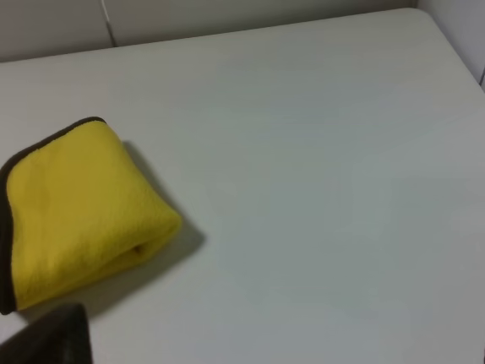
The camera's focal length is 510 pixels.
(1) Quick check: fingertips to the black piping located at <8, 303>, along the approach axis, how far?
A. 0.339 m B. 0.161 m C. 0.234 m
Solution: C
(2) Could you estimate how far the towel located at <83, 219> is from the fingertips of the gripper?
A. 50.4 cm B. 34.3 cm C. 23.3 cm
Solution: B
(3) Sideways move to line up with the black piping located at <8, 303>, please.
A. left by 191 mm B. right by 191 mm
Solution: A
